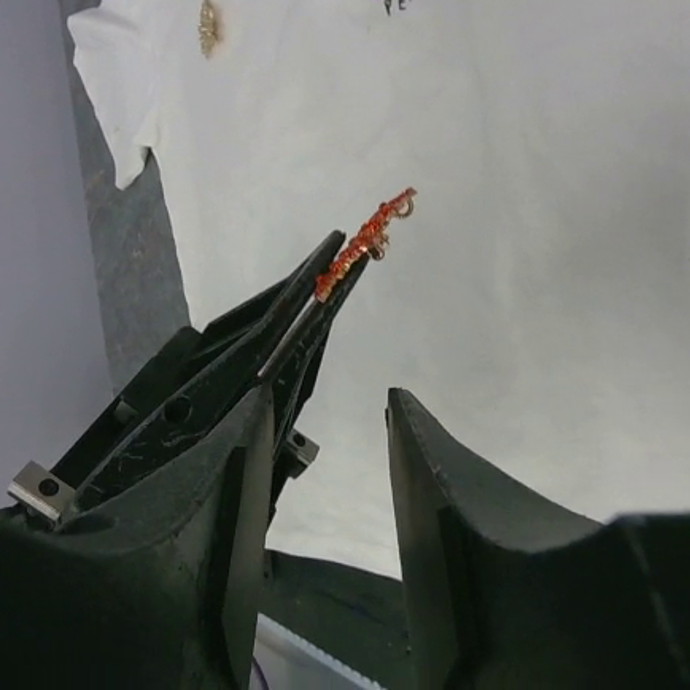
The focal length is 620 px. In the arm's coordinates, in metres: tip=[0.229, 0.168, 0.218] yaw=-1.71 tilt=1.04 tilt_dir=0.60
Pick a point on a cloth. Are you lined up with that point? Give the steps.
Cloth: pixel (584, 291)
Going straight down, the gripper lands at: (667, 303)
Offset right in the picture ~ -0.040 m
Offset up in the picture ~ 0.002 m
Picture right, in the arm's axes = (cos(yaw), sin(yaw)) = (cos(-1.71), sin(-1.71)) = (-0.139, -0.990)
Picture up, in the arm's axes = (-sin(yaw), cos(yaw)) = (0.990, -0.139)
Move = offset right * picture right + offset up * picture up = -0.040 * (-0.139, -0.990) + 0.002 * (0.990, -0.139) = (0.008, 0.039) m
Target = tip + move = (0.229, 0.168) + (0.008, 0.039) = (0.237, 0.207) m
Distance to move = sqrt(0.008**2 + 0.039**2) = 0.040 m
Lined up (within 0.02 m)? 0.040 >= 0.02, so no
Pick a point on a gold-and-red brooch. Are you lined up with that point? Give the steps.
Gold-and-red brooch: pixel (371, 240)
Going straight down, the gripper lands at: (667, 303)
Offset right in the picture ~ -0.030 m
Offset up in the picture ~ 0.034 m
Picture right, in the arm's axes = (cos(yaw), sin(yaw)) = (cos(-1.71), sin(-1.71)) = (-0.139, -0.990)
Picture up, in the arm's axes = (-sin(yaw), cos(yaw)) = (0.990, -0.139)
Move = offset right * picture right + offset up * picture up = -0.030 * (-0.139, -0.990) + 0.034 * (0.990, -0.139) = (0.038, 0.025) m
Target = tip + move = (0.229, 0.168) + (0.038, 0.025) = (0.267, 0.193) m
Distance to move = sqrt(0.038**2 + 0.025**2) = 0.045 m
Lined up (within 0.02 m)? 0.045 >= 0.02, so no
